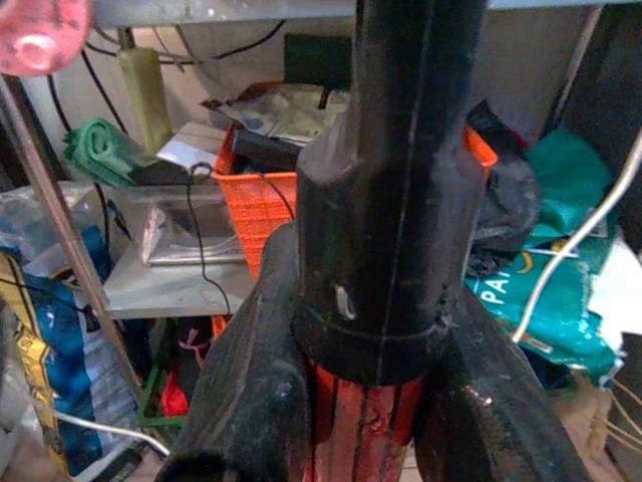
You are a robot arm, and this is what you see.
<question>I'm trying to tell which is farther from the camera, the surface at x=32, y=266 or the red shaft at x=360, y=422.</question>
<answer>surface at x=32, y=266</answer>
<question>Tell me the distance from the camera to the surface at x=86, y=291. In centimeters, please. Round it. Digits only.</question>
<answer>57</answer>
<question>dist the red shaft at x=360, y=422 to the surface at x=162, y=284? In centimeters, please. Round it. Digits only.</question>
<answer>61</answer>
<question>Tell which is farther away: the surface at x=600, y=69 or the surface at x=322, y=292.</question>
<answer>surface at x=600, y=69</answer>
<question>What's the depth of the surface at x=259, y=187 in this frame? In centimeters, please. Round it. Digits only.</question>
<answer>42</answer>
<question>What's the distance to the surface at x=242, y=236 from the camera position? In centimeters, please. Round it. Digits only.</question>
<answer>47</answer>
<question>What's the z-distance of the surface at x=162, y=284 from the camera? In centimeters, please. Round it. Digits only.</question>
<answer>62</answer>
